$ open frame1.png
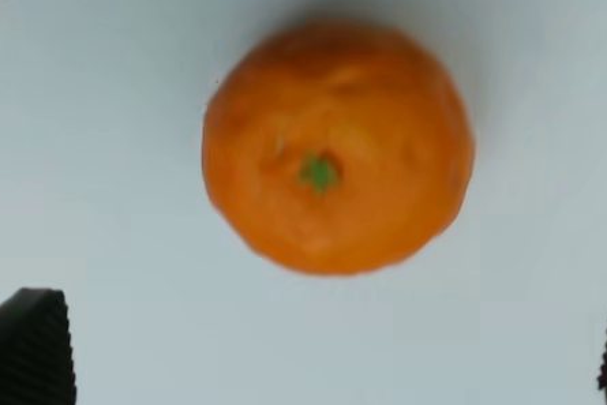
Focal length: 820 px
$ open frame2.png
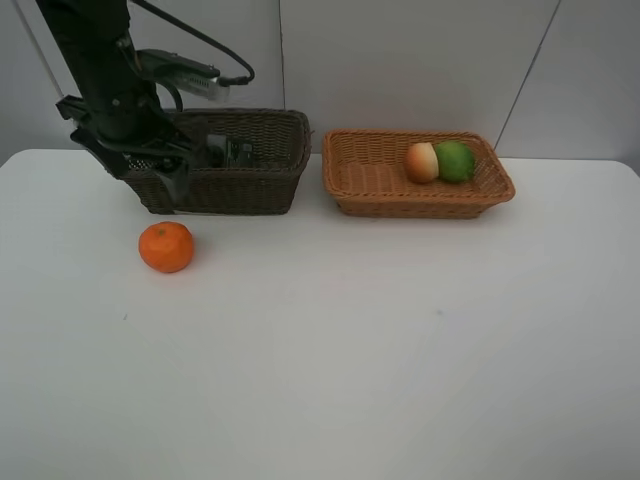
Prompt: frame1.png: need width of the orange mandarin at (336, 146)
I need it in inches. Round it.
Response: 3

